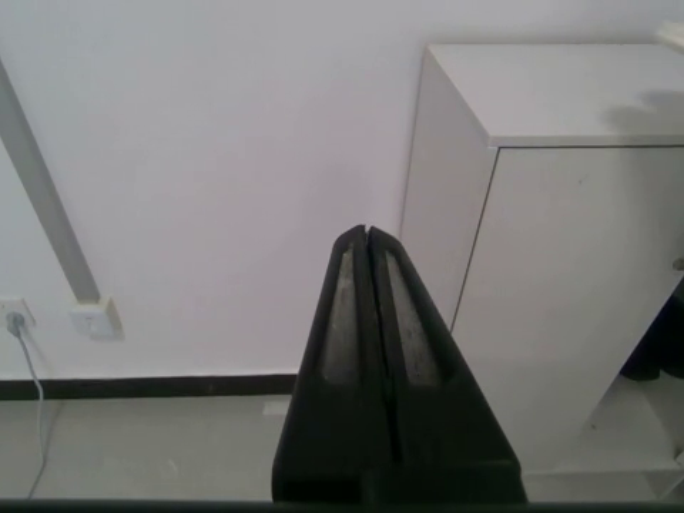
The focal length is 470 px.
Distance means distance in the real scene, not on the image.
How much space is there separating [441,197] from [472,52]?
20.8 cm

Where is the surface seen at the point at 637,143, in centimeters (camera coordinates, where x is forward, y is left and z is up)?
(44.5, -28.0, 10.7)

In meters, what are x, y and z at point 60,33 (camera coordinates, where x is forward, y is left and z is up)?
(0.631, 0.392, 0.311)

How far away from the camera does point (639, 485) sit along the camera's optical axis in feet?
3.420

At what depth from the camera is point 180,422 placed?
112.3 cm

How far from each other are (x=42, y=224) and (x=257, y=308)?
434 mm

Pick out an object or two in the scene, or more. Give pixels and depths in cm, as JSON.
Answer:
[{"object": "cabinet", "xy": [589, 93], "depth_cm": 51.9}]

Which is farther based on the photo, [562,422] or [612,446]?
[612,446]

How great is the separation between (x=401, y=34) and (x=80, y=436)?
1.122 meters

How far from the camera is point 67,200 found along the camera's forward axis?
0.798 metres

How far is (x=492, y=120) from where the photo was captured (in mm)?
455

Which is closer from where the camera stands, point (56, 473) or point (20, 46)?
point (20, 46)

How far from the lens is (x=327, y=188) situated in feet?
2.684

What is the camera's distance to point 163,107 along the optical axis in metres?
0.706

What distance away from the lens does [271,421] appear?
44.29 inches

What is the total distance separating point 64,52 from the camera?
64.7 cm

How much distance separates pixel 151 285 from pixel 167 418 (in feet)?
1.296

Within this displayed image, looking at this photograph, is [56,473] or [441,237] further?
[56,473]
